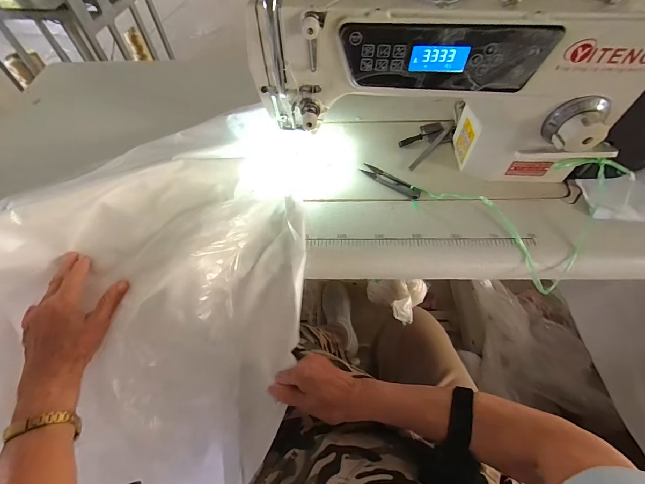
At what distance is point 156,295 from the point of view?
36.0cm

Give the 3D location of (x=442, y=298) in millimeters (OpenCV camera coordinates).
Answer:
(399, 186, 1022)

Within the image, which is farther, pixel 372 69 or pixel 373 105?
pixel 373 105

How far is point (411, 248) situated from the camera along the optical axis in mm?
408

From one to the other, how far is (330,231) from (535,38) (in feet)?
0.95

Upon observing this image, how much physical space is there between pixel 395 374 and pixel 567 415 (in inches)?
23.22

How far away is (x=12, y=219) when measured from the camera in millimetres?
324

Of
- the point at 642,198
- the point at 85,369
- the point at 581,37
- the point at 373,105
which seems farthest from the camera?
the point at 373,105

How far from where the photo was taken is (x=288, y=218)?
0.41 meters

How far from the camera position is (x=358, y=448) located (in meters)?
0.37

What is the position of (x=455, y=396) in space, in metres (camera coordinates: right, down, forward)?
(0.161, 0.186, 0.373)

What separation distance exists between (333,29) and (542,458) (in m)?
0.44

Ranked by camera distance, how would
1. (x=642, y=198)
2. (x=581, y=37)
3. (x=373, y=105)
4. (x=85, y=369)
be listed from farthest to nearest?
1. (x=373, y=105)
2. (x=642, y=198)
3. (x=85, y=369)
4. (x=581, y=37)

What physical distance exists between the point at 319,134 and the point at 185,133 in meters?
0.21

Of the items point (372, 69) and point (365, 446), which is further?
point (365, 446)

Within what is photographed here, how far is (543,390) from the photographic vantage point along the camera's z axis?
32.53 inches

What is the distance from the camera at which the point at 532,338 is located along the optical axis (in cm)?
84.2

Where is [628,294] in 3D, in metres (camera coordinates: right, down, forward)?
(0.563, 0.097, 0.569)

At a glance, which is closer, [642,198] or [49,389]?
[49,389]

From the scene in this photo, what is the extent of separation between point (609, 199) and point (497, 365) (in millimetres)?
565

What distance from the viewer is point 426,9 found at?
0.29 m

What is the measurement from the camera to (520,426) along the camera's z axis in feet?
0.98

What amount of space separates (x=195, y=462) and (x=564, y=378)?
34.71 inches
